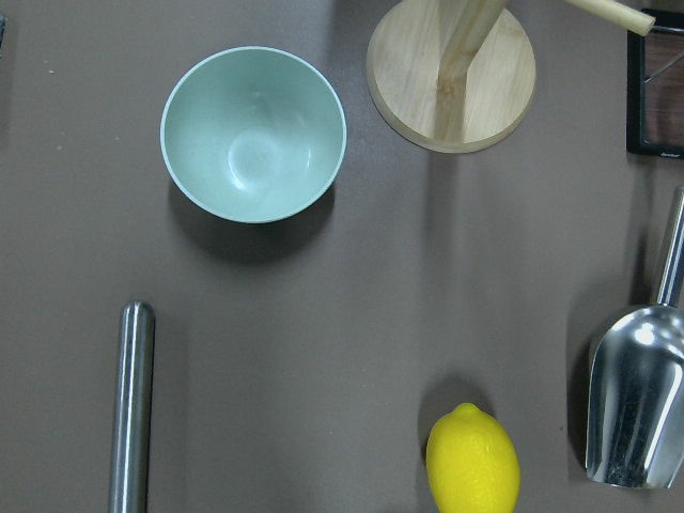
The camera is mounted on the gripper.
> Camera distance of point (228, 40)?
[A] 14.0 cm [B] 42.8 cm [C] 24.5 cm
[B]
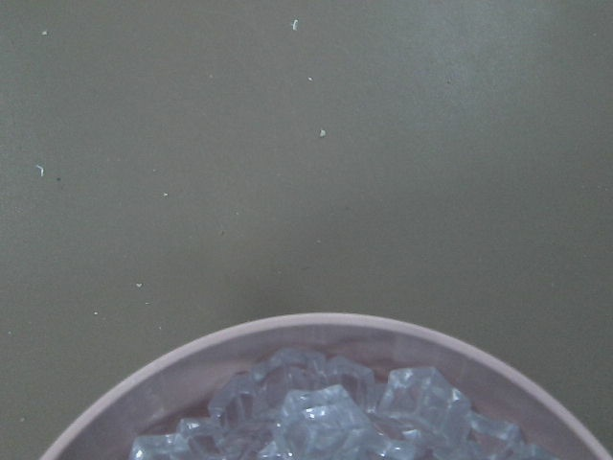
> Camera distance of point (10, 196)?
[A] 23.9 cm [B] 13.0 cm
[A]
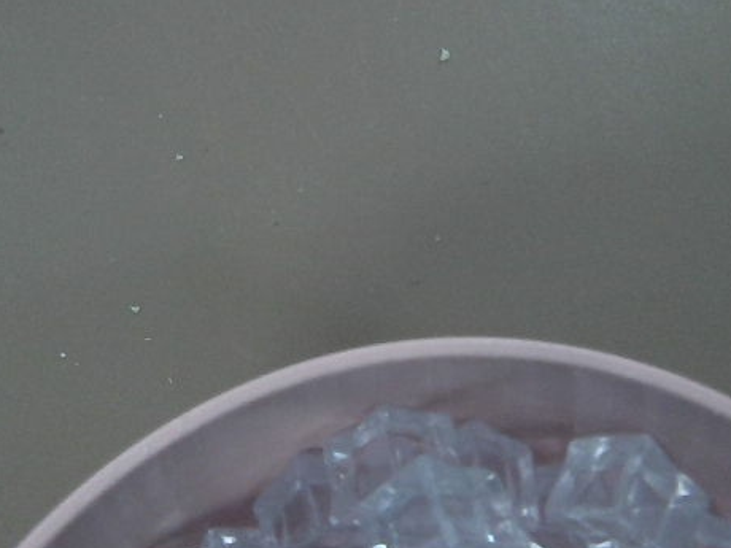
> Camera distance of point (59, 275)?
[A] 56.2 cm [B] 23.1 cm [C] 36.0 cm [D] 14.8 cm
[B]
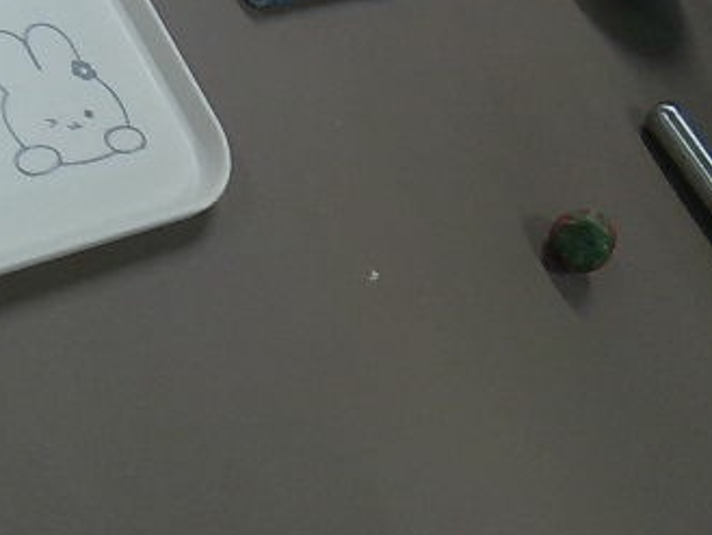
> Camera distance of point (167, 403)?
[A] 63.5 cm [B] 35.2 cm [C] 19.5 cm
[B]
